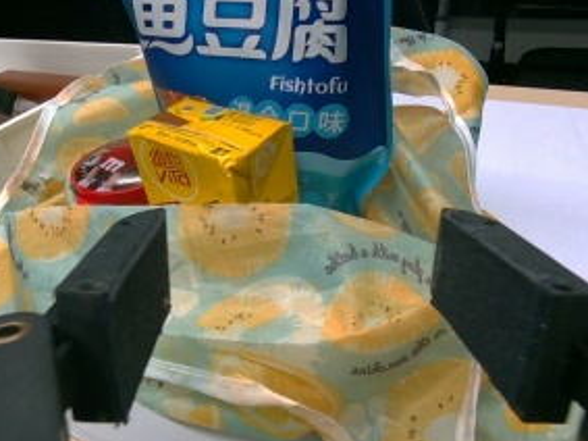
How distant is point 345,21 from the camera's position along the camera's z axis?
7.26 inches

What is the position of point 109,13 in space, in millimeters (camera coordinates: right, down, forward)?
(-634, -710, 1485)

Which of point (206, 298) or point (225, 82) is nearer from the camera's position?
point (206, 298)

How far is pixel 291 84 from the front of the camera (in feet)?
0.666

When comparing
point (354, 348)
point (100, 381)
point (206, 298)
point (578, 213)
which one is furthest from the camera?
point (578, 213)

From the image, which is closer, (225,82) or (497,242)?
(497,242)

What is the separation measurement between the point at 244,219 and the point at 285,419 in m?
0.075

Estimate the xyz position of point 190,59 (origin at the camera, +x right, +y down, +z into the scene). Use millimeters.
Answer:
(-52, -81, 221)

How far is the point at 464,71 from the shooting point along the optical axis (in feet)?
0.699

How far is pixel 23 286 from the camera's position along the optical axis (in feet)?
0.662

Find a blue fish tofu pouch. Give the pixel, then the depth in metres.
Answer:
[260, 55], 0.206 metres

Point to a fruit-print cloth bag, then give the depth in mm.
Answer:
(271, 304), 160 mm

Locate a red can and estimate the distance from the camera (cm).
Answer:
(107, 177), 22.9 cm

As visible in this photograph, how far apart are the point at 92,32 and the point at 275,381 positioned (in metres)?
1.705

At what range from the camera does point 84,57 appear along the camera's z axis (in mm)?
434

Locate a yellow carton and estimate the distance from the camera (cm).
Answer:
(212,152), 17.3 cm

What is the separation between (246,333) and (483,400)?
0.098 metres

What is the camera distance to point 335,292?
15.6cm

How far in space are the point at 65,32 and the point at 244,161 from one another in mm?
1682

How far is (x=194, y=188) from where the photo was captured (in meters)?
0.190

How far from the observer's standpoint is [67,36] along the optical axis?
152.7cm
